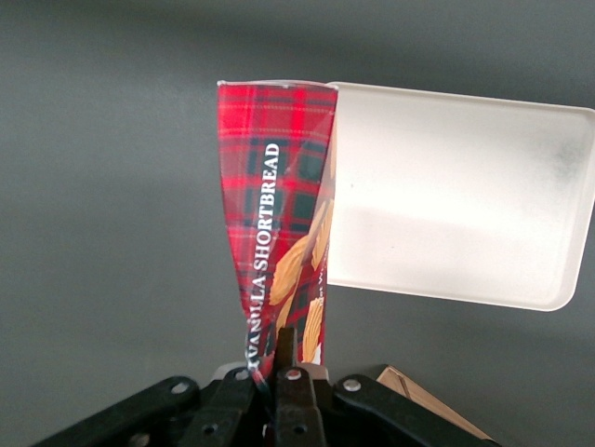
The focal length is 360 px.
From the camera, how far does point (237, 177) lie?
118 millimetres

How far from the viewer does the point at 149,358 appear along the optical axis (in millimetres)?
535

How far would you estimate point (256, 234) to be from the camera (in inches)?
4.57

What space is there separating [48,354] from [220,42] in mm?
522

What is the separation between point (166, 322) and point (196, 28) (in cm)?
41.0

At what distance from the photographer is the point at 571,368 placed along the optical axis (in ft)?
1.63

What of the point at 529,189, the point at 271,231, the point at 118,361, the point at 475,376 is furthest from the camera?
the point at 118,361

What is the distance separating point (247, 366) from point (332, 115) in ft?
0.28

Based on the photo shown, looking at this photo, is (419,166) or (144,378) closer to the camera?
(419,166)

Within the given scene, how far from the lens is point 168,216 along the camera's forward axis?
508 mm

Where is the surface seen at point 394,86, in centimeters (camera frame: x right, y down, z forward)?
(12.3, -18.4, 46.6)

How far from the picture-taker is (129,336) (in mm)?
533

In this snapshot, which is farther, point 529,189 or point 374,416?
point 529,189

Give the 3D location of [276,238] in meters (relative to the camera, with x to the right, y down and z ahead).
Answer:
(-0.008, 0.003, 0.117)

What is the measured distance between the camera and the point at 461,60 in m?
0.46

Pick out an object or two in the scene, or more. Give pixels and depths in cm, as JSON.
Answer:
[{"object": "cream-white tray", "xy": [465, 201], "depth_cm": 47.7}, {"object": "red cookie box", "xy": [272, 214], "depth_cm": 11.7}]

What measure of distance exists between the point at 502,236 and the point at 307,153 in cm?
45.2

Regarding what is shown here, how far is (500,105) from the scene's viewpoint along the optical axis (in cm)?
46.0
